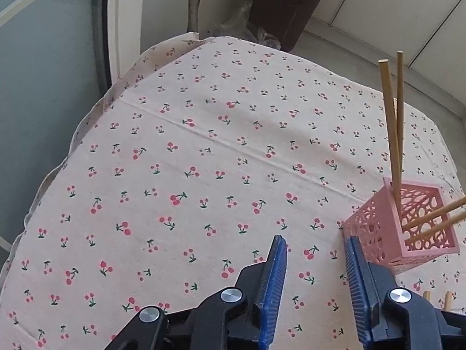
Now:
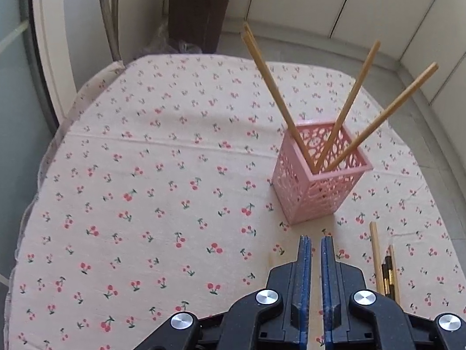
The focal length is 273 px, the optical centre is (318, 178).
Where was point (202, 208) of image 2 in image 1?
[260, 237]
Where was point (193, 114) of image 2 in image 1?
[270, 121]
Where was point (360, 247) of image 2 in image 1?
hidden
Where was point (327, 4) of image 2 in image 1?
[415, 33]
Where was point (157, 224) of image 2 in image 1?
[204, 244]
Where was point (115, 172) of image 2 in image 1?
[166, 164]
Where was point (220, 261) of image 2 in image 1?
hidden
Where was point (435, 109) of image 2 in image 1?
out of view
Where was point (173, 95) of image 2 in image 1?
[251, 91]
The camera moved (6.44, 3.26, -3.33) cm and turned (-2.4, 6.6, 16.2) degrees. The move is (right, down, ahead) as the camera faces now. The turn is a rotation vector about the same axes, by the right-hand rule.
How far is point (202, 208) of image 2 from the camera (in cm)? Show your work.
Match in image 1: (260, 237)
Lens distortion: too large to triangulate
Depth ≈ 29.6 cm
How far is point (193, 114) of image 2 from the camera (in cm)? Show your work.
Match in image 1: (270, 121)
Lens distortion: too large to triangulate
Depth ≈ 36.9 cm
